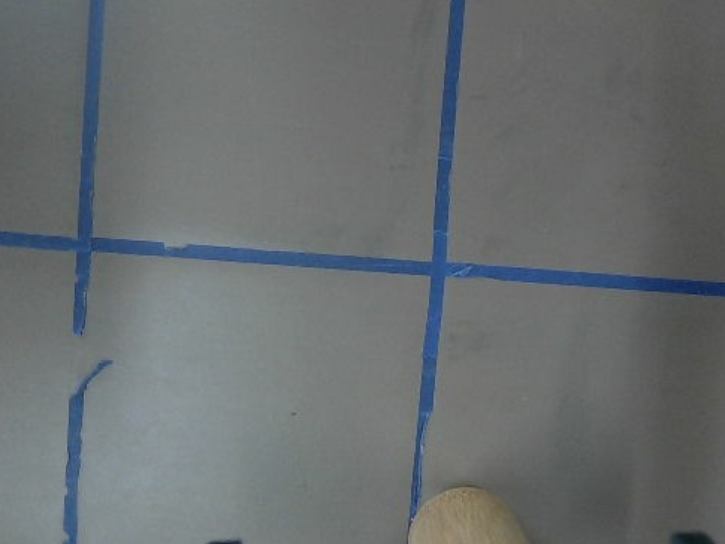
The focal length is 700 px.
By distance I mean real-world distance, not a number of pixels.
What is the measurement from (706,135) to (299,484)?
1.225 feet

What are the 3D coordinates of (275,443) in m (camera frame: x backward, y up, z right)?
(-0.490, -0.121, -0.061)

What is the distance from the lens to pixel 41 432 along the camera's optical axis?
19.54 inches

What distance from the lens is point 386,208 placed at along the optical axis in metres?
0.481

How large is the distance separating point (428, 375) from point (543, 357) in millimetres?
82

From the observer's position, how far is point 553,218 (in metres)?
0.477

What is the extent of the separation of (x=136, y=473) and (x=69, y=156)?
0.224 m

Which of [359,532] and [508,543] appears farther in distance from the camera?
[359,532]

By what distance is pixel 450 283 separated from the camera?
0.481 meters

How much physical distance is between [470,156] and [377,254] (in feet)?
0.305

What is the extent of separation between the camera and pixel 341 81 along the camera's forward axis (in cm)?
47.9

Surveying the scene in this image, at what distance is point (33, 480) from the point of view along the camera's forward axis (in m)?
0.498

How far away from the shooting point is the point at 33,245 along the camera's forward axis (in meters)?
0.492

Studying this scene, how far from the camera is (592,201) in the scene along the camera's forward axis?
47.5 centimetres

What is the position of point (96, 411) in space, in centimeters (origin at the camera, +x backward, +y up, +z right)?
(-49.4, -9.8, -18.6)

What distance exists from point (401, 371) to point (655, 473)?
19.6 cm

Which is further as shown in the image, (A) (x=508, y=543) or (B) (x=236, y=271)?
(B) (x=236, y=271)

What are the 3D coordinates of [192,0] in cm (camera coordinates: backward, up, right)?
(-48.1, 18.2, -11.4)

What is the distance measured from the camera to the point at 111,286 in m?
0.490

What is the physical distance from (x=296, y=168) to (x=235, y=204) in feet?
0.160

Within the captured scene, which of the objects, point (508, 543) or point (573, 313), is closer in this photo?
point (508, 543)
